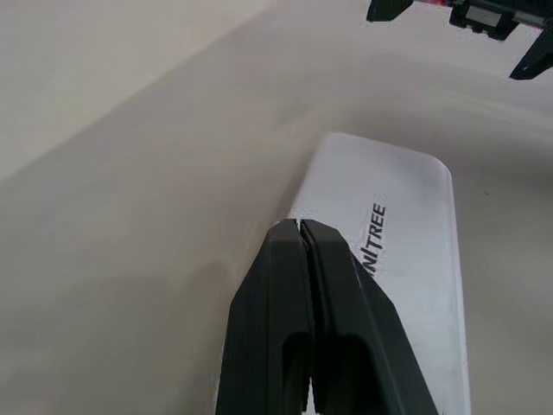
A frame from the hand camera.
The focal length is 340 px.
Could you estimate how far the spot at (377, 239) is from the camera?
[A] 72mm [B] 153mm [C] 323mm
[B] 153mm
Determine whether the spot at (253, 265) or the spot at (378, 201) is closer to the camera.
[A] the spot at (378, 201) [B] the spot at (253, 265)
[B] the spot at (253, 265)
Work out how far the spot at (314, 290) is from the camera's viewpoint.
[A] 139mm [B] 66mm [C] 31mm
[B] 66mm
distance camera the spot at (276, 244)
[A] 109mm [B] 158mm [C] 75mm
[C] 75mm
